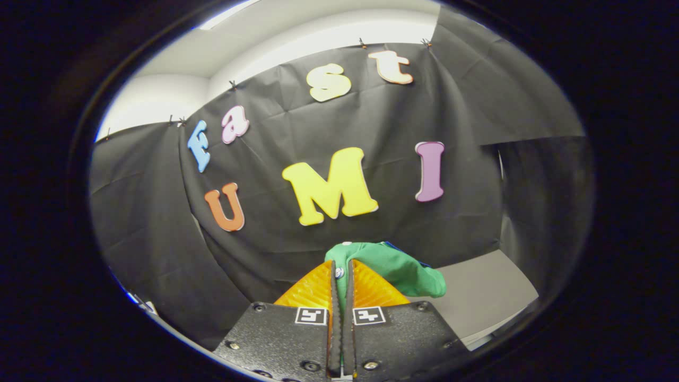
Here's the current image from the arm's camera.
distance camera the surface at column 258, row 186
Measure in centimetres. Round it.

74 cm.

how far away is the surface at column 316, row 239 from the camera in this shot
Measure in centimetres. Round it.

76 cm.

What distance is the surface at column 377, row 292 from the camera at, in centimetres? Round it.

8 cm.

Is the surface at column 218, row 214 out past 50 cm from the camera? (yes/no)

Yes.

